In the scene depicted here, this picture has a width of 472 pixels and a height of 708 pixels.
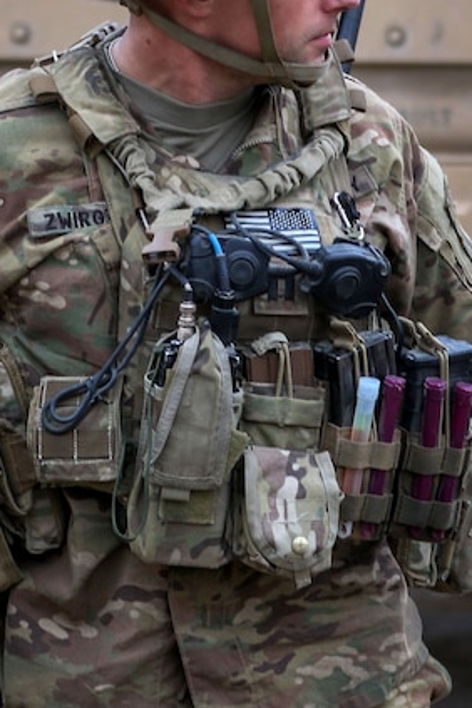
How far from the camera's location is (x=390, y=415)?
5582mm

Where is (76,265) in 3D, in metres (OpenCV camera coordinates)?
(-0.18, -0.10, 5.49)

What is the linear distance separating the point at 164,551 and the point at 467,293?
0.79 m

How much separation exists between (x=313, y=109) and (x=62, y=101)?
1.11 feet

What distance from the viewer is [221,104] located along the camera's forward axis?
571cm

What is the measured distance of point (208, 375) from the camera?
5244mm

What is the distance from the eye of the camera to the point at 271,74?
5.56m

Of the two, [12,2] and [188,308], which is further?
[12,2]

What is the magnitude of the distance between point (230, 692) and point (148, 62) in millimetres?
777

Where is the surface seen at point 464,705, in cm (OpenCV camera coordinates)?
(50, 76, 1059)

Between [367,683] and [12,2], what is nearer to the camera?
[367,683]

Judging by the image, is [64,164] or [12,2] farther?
[12,2]

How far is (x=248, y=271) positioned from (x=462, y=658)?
19.6ft

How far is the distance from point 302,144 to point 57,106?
315 millimetres

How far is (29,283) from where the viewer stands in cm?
551

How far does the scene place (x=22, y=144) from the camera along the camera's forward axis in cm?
557

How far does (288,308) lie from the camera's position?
550cm

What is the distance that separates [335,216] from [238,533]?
465mm

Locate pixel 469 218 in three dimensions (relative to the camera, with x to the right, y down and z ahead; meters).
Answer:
(0.45, -0.26, 9.36)

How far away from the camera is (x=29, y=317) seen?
553 cm

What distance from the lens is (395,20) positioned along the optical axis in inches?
375
